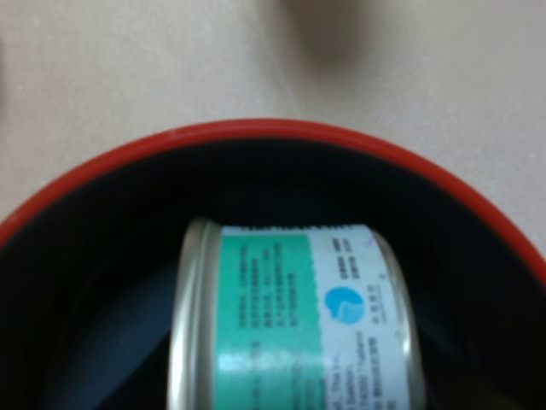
Query: Does pixel (40, 177) lie farther from the camera than pixel (6, 232)? Yes or no?
Result: yes
Query: Is pixel (147, 88) less than 25 cm out from the lens? Yes or no?
Result: yes
Query: depth from camera for pixel (474, 359)
(Unit: centimeters) Roughly is fine. Digits only.
Result: 15
Query: Depth check: which is nearer the camera, pixel (490, 137) or pixel (240, 143)?
Result: pixel (240, 143)
Query: depth from camera for pixel (497, 30)
(Unit: centimeters) Roughly is fine. Digits only.
Result: 17
Query: What's the length of the vector from pixel (497, 30) to pixel (490, 137) (centimeters)? Roughly is fine. Digits only.
Result: 4
